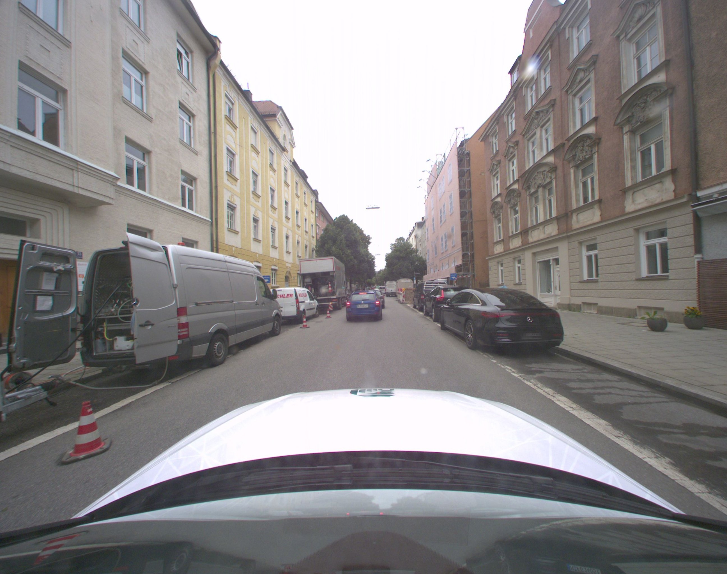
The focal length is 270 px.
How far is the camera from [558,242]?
1397 centimetres

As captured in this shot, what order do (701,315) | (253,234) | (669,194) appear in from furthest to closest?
(253,234) > (669,194) > (701,315)

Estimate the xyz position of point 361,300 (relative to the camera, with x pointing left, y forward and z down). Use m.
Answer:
(0.32, 12.46, 0.67)

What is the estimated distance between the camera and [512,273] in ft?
62.7

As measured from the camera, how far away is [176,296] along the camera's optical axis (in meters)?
4.96

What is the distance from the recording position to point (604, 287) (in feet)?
36.8

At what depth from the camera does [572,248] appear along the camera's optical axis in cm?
1299

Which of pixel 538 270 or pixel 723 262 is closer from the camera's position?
pixel 723 262

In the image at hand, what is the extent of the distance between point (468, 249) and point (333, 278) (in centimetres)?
1507

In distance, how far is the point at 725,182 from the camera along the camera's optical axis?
7.06m

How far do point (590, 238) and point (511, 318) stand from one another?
935 centimetres

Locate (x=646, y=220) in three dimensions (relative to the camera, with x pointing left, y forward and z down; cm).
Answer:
(-954, 934, -219)

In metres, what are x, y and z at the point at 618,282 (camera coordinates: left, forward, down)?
(-9.69, 10.57, -0.10)

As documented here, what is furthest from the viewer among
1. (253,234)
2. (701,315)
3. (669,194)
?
(253,234)

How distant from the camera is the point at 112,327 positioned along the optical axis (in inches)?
206

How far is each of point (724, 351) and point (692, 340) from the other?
1.14m

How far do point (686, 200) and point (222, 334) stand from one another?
1336 cm

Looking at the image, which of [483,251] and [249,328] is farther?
[483,251]

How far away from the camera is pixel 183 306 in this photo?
16.6ft

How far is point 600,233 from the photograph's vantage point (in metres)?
11.3

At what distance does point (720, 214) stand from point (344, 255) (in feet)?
102

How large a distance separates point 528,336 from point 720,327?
6132 millimetres

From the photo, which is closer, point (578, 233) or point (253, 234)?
point (578, 233)
